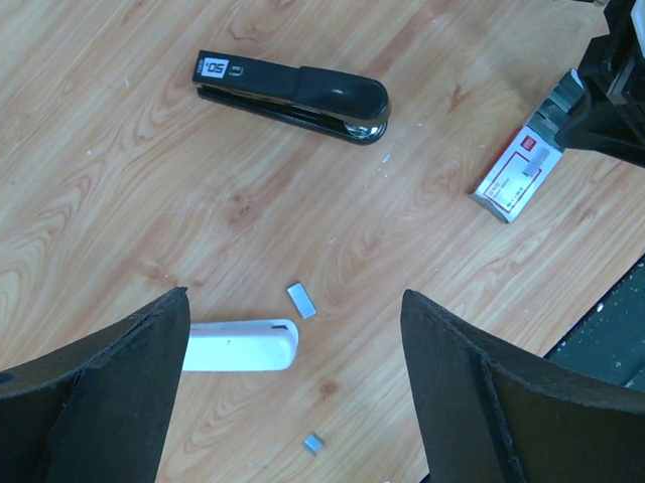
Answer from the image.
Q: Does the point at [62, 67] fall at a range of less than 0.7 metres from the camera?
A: yes
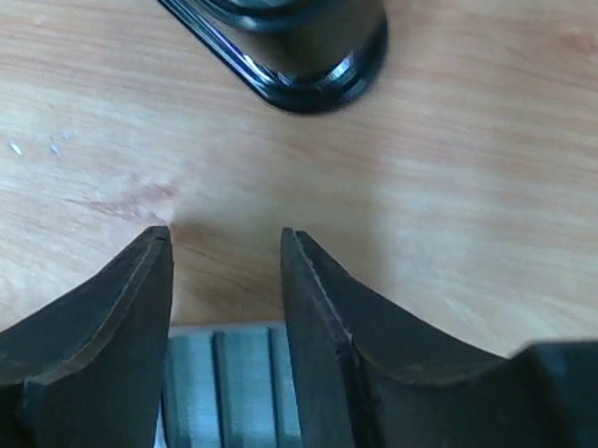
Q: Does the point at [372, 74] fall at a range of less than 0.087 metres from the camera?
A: no
